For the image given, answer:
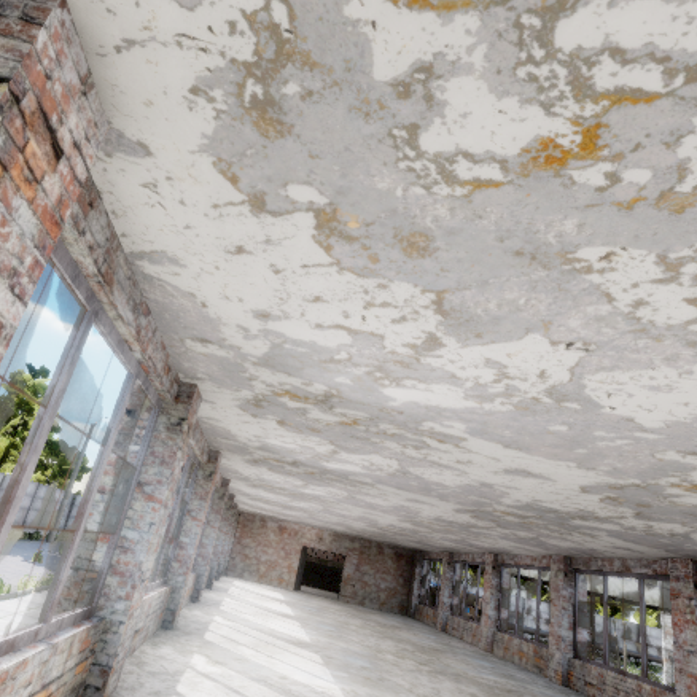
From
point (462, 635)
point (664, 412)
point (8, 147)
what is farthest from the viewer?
point (462, 635)

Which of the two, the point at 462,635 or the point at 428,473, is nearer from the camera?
the point at 428,473

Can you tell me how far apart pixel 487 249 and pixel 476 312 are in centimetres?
66

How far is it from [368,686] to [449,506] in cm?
377

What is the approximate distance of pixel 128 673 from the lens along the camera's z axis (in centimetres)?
565

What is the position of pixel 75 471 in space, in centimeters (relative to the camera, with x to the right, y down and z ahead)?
(-2082, 937, 3679)

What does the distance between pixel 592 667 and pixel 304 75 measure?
1550 cm

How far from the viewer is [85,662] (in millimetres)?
4390

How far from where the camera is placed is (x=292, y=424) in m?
6.67

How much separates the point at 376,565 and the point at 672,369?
86.5 feet

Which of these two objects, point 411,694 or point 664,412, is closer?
point 664,412

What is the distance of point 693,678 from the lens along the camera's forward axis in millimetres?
10161

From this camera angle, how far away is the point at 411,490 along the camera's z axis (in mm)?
9791

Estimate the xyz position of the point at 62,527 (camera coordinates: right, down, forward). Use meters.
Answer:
(-24.39, 15.23, 41.07)

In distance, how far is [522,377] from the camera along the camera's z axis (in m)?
3.97

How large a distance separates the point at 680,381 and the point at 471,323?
1.46 meters

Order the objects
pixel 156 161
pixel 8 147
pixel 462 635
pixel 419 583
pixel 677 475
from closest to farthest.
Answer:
pixel 8 147, pixel 156 161, pixel 677 475, pixel 462 635, pixel 419 583

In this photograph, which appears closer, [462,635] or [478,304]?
[478,304]

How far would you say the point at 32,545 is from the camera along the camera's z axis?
30.5m

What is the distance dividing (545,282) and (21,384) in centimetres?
4111

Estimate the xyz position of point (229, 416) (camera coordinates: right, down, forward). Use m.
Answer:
(-1.67, 0.94, 6.92)

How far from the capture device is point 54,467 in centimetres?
4395

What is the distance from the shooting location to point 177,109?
6.68ft
